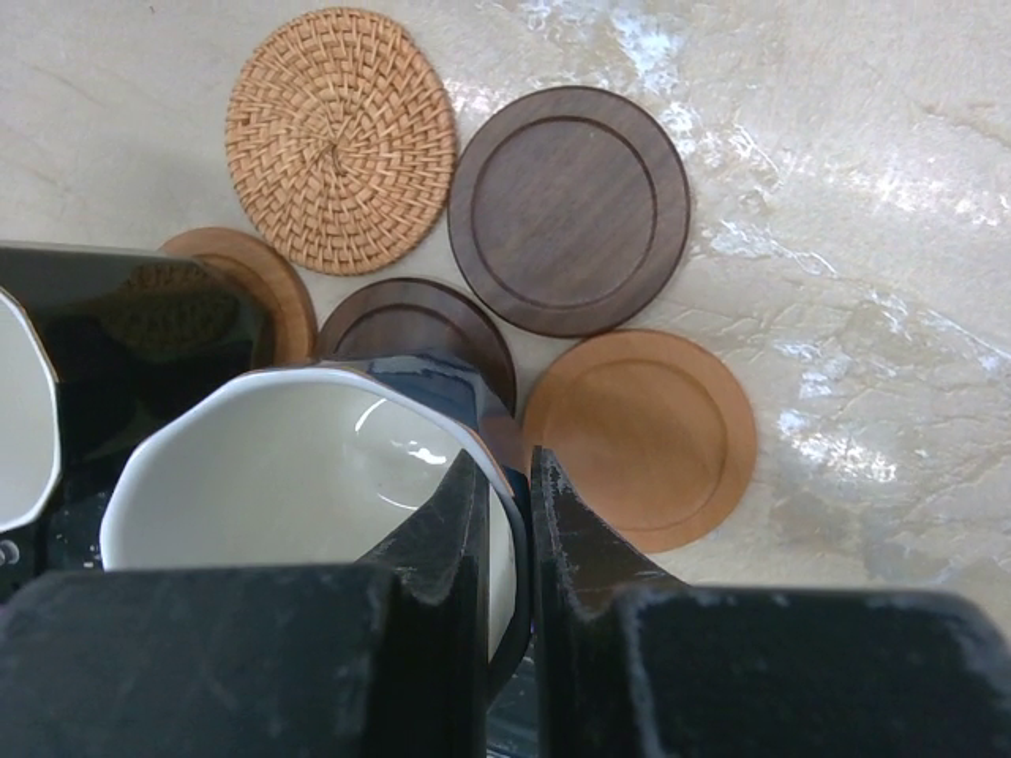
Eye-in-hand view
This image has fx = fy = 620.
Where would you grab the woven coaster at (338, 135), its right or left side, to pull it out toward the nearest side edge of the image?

Left.

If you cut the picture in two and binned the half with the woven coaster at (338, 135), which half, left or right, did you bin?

Left.

